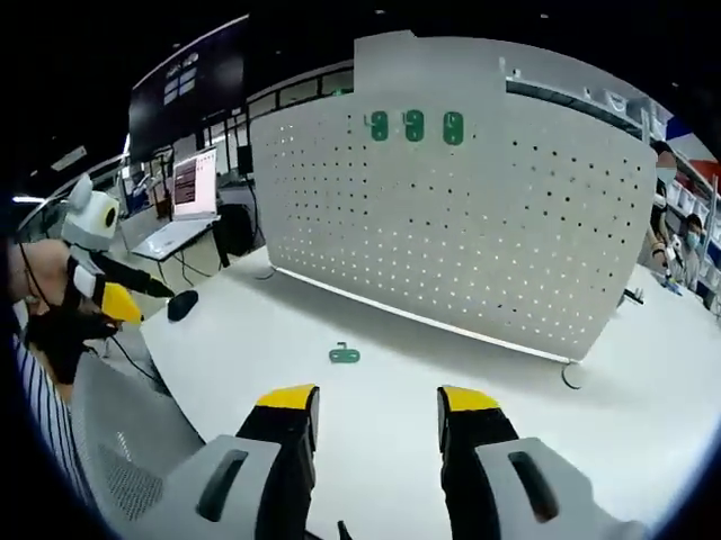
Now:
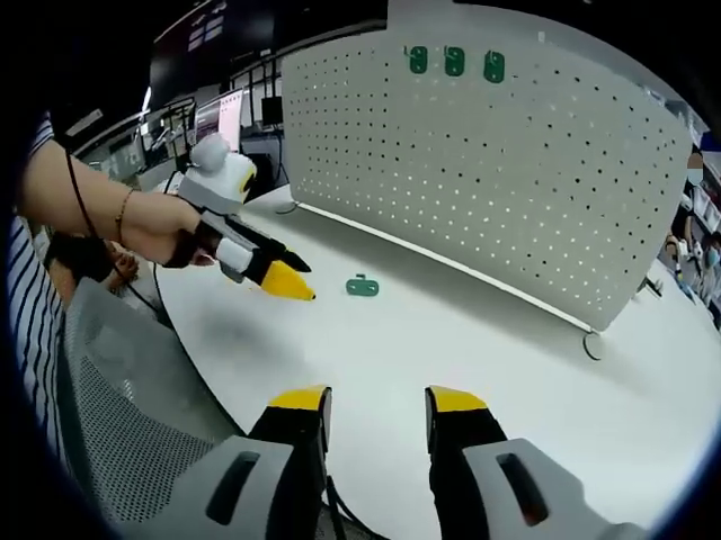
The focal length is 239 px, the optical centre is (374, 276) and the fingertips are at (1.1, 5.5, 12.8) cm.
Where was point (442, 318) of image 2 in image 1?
[420, 377]
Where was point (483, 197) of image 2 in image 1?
[452, 259]
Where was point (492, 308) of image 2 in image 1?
[468, 360]
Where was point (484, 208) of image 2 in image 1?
[453, 269]
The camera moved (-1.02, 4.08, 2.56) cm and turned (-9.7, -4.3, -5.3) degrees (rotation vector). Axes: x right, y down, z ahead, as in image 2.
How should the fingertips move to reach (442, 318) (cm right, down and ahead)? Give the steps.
In image 1: (420, 377)
Lens distortion: too large to triangulate
Depth ≈ 30.1 cm
Right of the camera ≈ 8.8 cm
Down from the camera ≈ 5.5 cm
From the fingertips = (right, down, depth) − fingertips = (8.8, 5.5, 30.1) − (1.1, 5.5, 12.8) = (7.7, 0.0, 17.3) cm
Would closing now pinch that exact spot? no
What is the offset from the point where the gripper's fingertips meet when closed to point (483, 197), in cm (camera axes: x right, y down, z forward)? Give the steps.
In image 1: (452, 259)
Lens distortion: too large to triangulate
Depth ≈ 29.0 cm
Right of the camera ≈ 14.9 cm
Down from the camera ≈ -10.9 cm
From the fingertips = (right, down, depth) − fingertips = (14.9, -10.9, 29.0) − (1.1, 5.5, 12.8) = (13.8, -16.4, 16.2) cm
Would closing now pinch that exact spot? no
